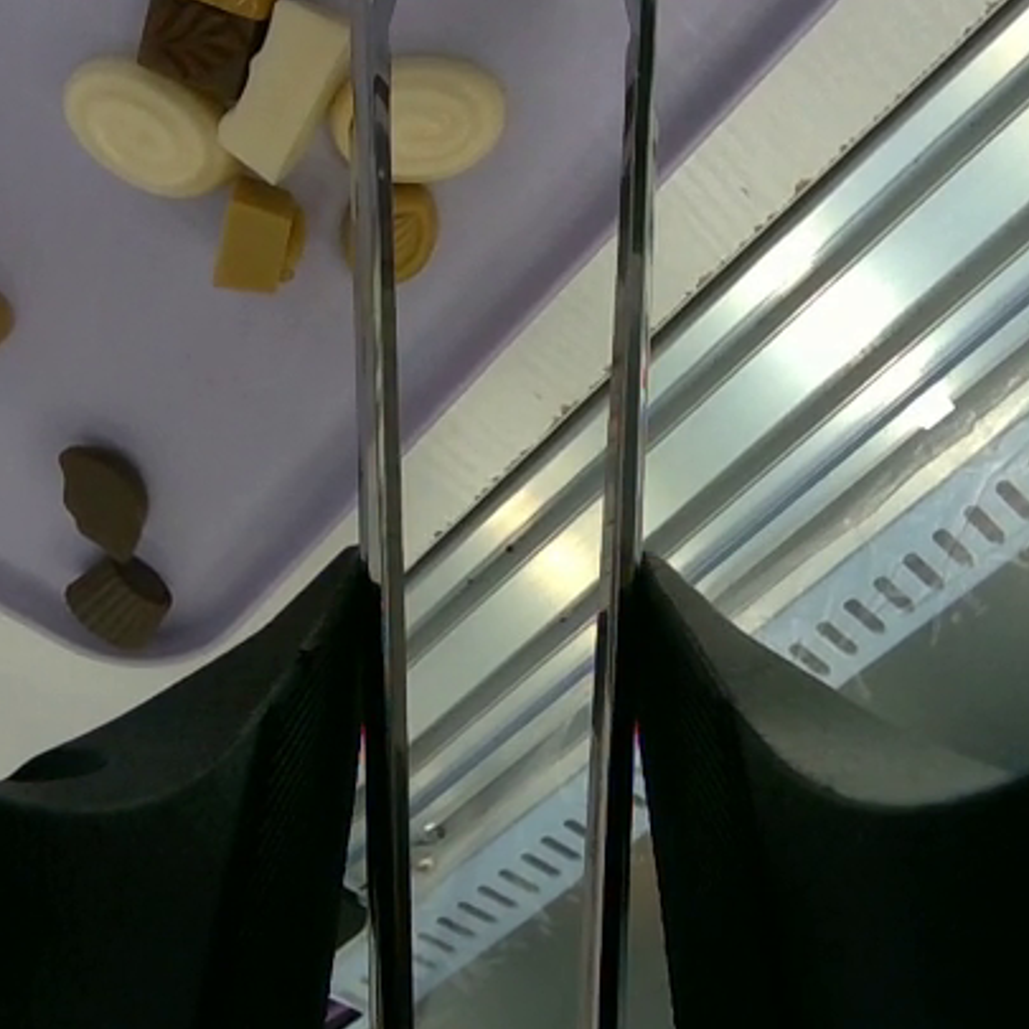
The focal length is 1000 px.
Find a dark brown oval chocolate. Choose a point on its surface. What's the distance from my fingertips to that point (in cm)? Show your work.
Where the fingertips would meet: pixel (498, 578), depth ≈ 14.9 cm
Dark brown oval chocolate: pixel (102, 489), depth ≈ 25.2 cm
Forward = object depth − fingertip depth = 25.2 − 14.9 = 10.3 cm
Right of the fingertips ≈ -10.3 cm
Down from the fingertips ≈ -1.0 cm
Distance = √(forward² + right² + down²) = √(10.3² + (-10.3)² + (-1.0)²) = 14.6 cm
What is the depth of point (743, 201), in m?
0.24
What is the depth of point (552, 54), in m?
0.22
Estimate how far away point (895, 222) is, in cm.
24.5
